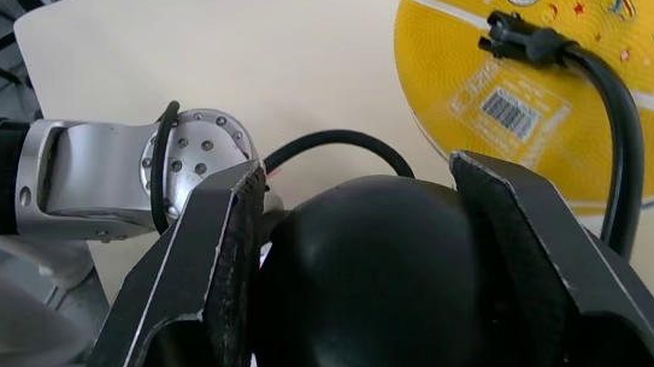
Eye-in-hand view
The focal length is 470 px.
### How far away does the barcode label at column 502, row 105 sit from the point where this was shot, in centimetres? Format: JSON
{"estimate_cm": 19.9}

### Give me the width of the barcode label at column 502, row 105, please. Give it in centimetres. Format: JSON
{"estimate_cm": 1.2}

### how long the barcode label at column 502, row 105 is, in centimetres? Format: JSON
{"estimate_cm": 2.3}

